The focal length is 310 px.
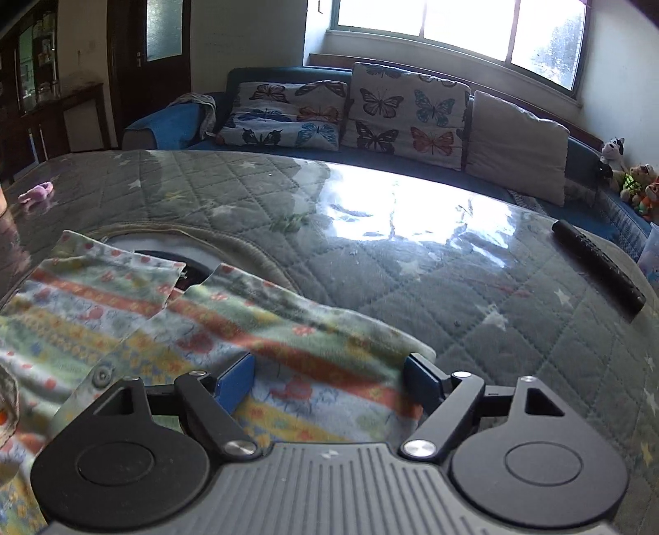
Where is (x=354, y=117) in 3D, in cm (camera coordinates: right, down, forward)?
(12.4, -83.1, 135.4)

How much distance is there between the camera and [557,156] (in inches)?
45.96

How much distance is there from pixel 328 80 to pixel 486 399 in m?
1.660

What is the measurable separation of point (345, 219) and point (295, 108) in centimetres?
138.5

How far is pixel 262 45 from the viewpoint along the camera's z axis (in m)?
1.354

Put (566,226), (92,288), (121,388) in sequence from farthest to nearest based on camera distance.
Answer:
(566,226) > (92,288) > (121,388)

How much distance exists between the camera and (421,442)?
59 millimetres

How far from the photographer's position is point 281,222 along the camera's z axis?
0.262 m

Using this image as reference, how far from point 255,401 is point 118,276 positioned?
0.153m

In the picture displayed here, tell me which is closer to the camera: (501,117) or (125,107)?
(501,117)

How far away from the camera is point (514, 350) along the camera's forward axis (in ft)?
0.584

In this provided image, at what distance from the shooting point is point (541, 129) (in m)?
1.137

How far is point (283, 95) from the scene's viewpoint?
135.0 cm

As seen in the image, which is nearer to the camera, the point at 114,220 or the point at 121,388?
the point at 121,388

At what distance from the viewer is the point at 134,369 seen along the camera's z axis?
0.144 metres

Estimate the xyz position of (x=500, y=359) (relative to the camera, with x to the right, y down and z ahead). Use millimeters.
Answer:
(111, 48, 172)

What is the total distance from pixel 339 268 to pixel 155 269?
0.459ft

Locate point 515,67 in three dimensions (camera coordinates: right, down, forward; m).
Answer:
(1.432, -1.669, 1.565)

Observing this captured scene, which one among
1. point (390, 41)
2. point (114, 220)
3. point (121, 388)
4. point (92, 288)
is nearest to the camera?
point (121, 388)

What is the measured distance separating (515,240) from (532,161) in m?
1.379

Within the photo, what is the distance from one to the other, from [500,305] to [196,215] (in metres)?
0.271

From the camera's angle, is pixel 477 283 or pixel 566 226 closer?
pixel 477 283

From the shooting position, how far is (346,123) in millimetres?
1386
